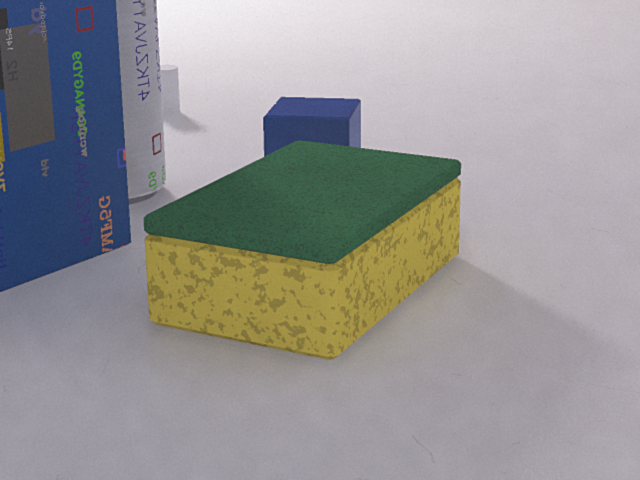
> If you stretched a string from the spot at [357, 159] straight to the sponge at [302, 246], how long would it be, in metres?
0.096 m.
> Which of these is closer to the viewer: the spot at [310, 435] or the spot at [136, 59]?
The spot at [310, 435].
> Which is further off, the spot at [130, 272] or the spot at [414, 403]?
The spot at [130, 272].
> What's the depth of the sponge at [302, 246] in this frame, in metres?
0.383 m.
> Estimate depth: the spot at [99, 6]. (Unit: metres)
0.461 m.
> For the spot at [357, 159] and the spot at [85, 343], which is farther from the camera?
The spot at [357, 159].
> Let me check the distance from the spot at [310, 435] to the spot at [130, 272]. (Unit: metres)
0.146 m.
